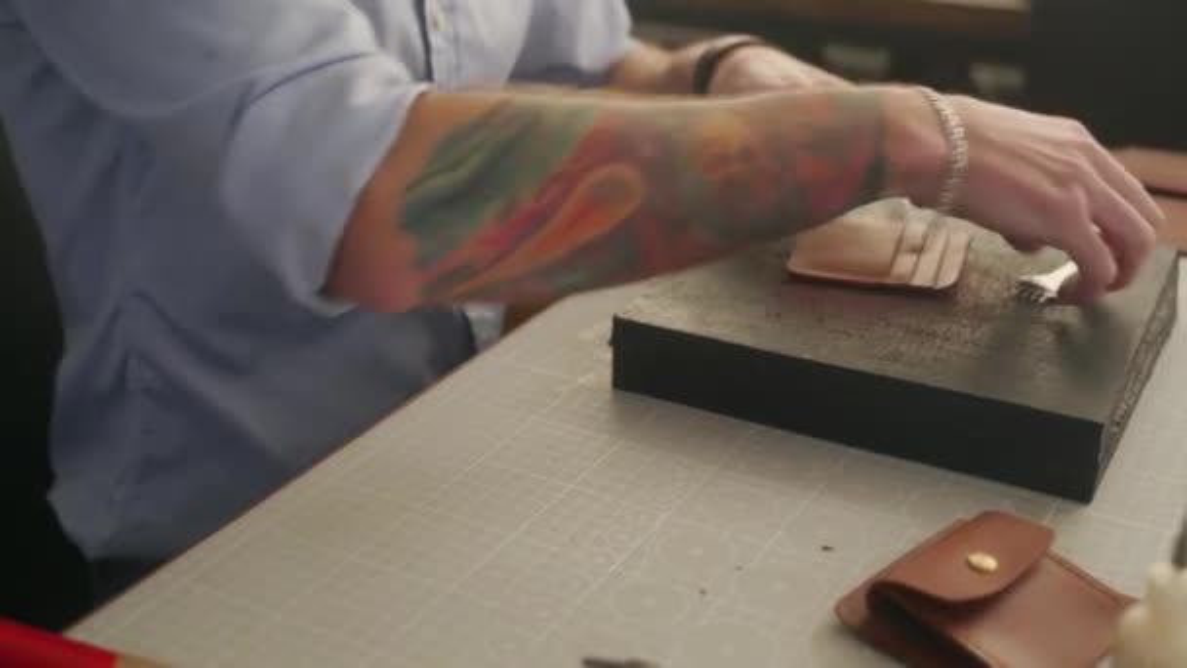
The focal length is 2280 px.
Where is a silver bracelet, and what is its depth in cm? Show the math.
Location: (955, 151)
Endpoints: (943, 96), (951, 211)
Span in the image = √((951 - 943)² + (211 - 96)²) = 115 px
Actual span ≈ 6.1 cm
Distance from the camera = focal length × actual span / span in the image = 2280 × 6.1 / 115 = 120.9 cm
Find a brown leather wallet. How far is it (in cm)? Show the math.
Location: (883, 249)
Endpoints: (791, 250), (967, 249)
Span in the image = √((967 - 791)² + (250 - 249)²) = 176 px
Actual span ≈ 10.0 cm
Distance from the camera = focal length × actual span / span in the image = 2280 × 10.0 / 176 = 129.5 cm
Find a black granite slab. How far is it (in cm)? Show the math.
Location: (910, 360)
Endpoints: (613, 336), (1145, 379)
Span in the image = √((1145 - 613)² + (379 - 336)²) = 534 px
Actual span ≈ 28.2 cm
Distance from the camera = focal length × actual span / span in the image = 2280 × 28.2 / 534 = 120.4 cm
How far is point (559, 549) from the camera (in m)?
1.113
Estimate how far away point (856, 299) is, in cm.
125.4
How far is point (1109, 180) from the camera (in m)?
1.219
